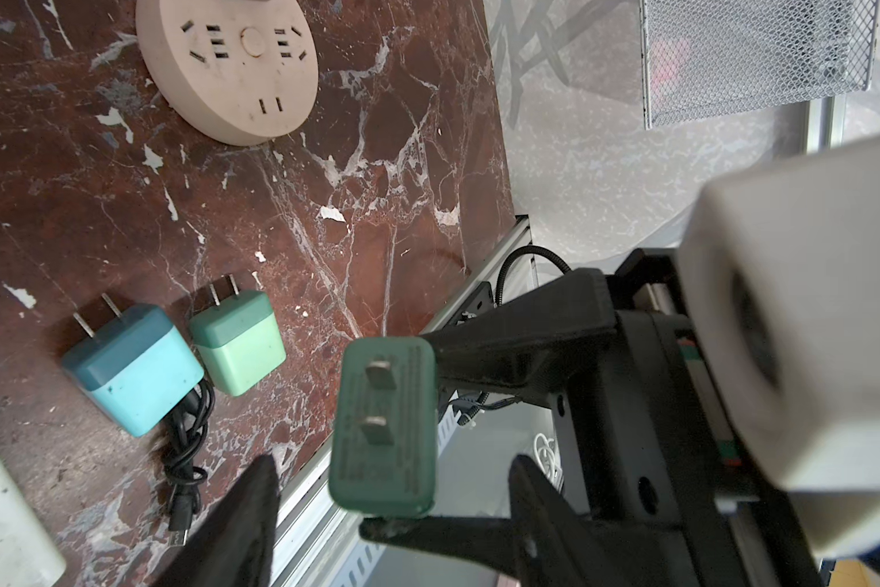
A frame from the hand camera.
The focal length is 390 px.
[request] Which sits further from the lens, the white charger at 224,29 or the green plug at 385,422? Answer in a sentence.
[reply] Of the green plug at 385,422 and the white charger at 224,29, the more remote from the camera is the white charger.
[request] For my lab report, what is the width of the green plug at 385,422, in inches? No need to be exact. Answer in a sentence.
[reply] Width-wise, the green plug at 385,422 comes in at 1 in.
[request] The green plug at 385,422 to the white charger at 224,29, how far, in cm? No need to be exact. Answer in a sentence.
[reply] In the real scene, the green plug at 385,422 and the white charger at 224,29 are separated by 21 cm, point to point.
